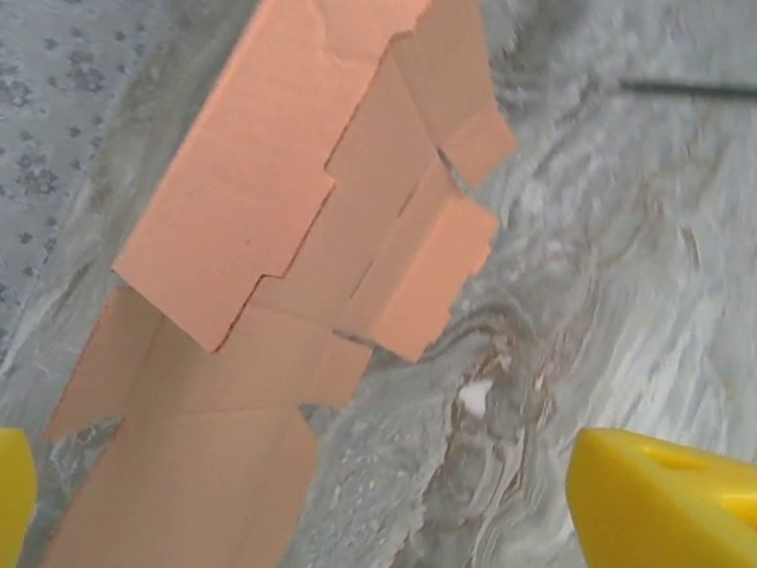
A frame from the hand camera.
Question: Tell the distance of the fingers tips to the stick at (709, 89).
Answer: About 40 centimetres

